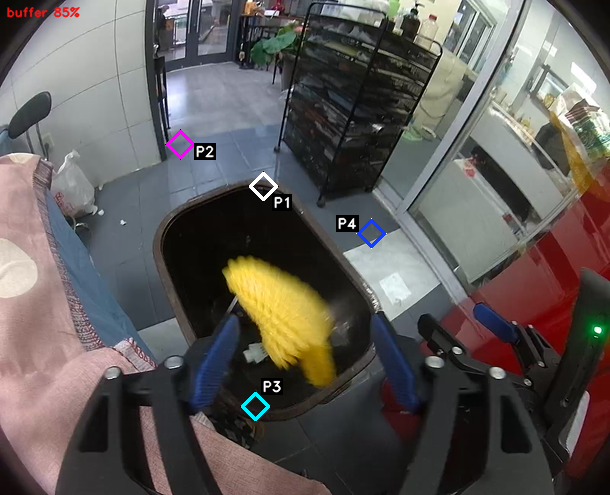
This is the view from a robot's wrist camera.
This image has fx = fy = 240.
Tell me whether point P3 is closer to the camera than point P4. yes
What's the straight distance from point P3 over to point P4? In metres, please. ~0.962 meters
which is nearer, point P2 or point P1 point P1
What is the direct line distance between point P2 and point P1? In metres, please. ~1.235 meters
